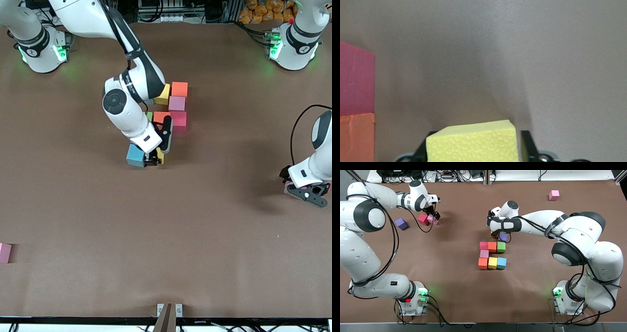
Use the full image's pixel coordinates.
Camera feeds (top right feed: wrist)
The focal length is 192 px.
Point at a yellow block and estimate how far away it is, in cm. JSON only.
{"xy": [473, 155], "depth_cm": 11.9}
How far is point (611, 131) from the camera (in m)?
0.180
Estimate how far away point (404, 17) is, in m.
0.202
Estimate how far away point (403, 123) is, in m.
0.182
